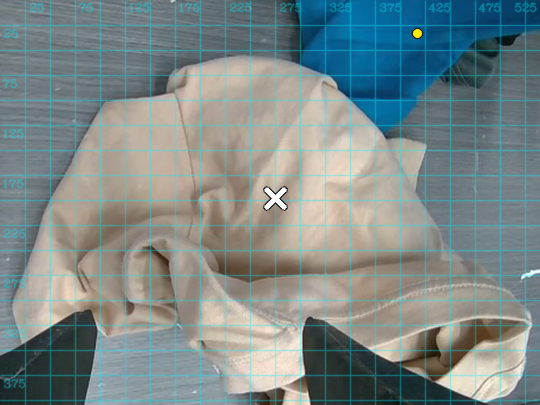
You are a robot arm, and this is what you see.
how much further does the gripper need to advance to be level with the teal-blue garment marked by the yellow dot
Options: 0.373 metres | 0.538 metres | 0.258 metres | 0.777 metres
0.258 metres

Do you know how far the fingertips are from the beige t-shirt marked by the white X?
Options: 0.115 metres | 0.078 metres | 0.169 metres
0.169 metres

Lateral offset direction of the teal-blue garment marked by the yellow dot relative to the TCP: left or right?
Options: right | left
right

